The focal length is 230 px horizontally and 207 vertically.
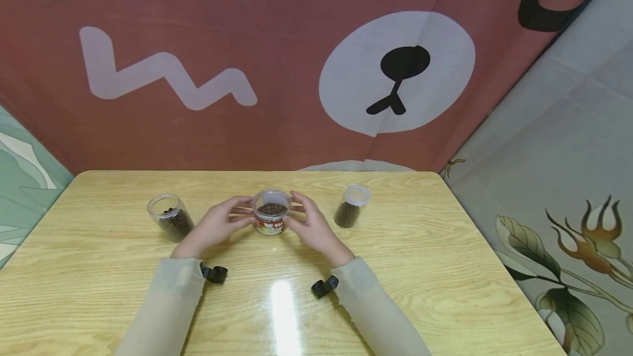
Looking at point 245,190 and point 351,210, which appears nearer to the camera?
point 351,210

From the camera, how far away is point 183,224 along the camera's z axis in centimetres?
45.3

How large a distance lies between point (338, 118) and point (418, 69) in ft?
0.631

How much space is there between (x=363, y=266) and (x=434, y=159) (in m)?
0.489

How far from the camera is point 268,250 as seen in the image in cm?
49.5

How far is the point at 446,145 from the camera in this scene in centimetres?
67.2

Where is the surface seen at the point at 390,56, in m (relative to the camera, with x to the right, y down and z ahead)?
(0.145, -0.255, 0.442)

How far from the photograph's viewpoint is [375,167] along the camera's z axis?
70.9 cm

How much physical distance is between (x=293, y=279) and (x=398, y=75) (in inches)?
19.59

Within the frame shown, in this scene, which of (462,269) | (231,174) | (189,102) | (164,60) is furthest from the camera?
(231,174)

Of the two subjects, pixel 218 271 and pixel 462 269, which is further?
pixel 462 269

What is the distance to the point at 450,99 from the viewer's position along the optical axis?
1.787 ft

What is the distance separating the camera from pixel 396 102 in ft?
1.762

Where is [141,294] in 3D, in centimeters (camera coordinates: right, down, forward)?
(-29.6, 22.1, 40.1)

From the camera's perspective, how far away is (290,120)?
529 mm

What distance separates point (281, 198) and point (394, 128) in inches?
13.42

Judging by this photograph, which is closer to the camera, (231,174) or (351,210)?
(351,210)

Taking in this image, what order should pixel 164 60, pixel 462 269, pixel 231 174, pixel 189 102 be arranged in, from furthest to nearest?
1. pixel 231 174
2. pixel 462 269
3. pixel 189 102
4. pixel 164 60

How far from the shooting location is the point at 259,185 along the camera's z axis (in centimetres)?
62.1

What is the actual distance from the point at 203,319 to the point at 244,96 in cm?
45.5

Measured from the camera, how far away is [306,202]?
1.512 feet

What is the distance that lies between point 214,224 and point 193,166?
0.875 ft

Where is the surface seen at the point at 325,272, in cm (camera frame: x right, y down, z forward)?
(2.4, 21.4, 47.7)
